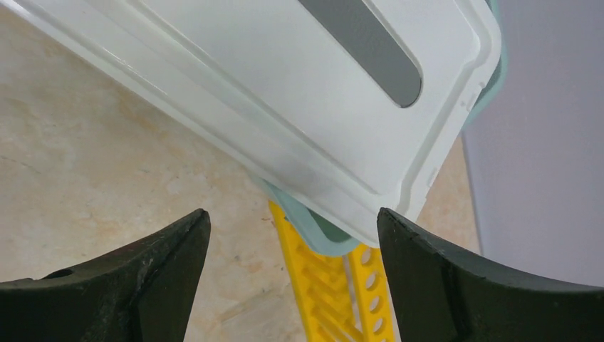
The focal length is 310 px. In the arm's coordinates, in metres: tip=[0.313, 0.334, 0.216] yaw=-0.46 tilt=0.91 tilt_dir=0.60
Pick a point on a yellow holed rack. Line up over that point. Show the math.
Yellow holed rack: pixel (318, 272)
Where the gripper would land: (194, 175)
Error right in the picture ≈ 0.148 m
Error up in the picture ≈ -0.133 m
Picture right, in the arm's axes = (cos(yaw), sin(yaw)) = (cos(-0.46), sin(-0.46)) = (0.896, -0.444)
Picture up, in the arm's axes = (-sin(yaw), cos(yaw)) = (0.444, 0.896)
Move = error right · picture right + error up · picture up = 0.148 · (0.896, -0.444) + (-0.133) · (0.444, 0.896) = (0.074, -0.185) m
Target = tip + move = (0.313, 0.334) + (0.074, -0.185) = (0.387, 0.149) m
Length of the move = √(0.074² + (-0.185)²) = 0.199 m
Lined up before the move (within 0.02 m)? 0.199 ≥ 0.02, so no
